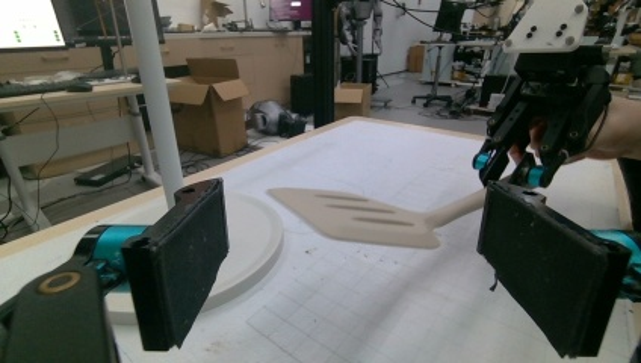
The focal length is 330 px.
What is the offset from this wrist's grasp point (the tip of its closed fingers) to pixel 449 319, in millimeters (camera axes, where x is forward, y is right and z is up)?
(143, 92, -101)

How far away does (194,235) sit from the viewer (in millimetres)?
77

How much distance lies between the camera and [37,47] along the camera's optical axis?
1.357m

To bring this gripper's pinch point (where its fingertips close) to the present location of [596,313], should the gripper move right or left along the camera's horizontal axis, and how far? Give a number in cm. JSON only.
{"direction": "right", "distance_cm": 4.1}

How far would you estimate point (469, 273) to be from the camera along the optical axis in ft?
0.999

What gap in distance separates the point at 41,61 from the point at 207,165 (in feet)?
3.454

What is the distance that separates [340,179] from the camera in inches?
19.57

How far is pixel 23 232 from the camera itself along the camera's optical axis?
1.448m

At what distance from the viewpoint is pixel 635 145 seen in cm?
32.0

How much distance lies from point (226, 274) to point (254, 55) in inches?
120.80

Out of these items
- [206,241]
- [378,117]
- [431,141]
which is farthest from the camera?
[378,117]

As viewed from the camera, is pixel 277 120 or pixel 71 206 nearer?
pixel 71 206

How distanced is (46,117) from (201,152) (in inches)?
36.36

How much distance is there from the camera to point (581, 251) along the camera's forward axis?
0.062 metres

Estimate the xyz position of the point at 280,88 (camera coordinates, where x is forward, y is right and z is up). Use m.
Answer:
(3.355, -0.412, 0.949)

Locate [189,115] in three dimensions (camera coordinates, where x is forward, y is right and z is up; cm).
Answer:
(232.0, -92.8, 46.6)

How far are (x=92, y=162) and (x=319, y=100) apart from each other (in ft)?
5.464

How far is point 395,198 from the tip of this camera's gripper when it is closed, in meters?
0.337

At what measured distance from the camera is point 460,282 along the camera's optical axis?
29.5 centimetres

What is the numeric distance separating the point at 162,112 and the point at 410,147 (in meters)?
0.462

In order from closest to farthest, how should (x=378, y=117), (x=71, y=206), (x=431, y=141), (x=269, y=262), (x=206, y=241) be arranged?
(x=206, y=241) → (x=269, y=262) → (x=431, y=141) → (x=71, y=206) → (x=378, y=117)

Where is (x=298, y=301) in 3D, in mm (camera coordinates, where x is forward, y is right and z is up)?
(276, -19, -101)

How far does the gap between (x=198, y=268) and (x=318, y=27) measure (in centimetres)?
153.1

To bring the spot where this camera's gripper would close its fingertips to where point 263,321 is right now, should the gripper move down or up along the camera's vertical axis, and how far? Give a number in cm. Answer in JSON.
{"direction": "down", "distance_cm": 10.3}

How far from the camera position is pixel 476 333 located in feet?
0.802

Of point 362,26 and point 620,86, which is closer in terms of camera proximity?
point 362,26

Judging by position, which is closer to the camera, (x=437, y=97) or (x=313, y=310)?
(x=313, y=310)
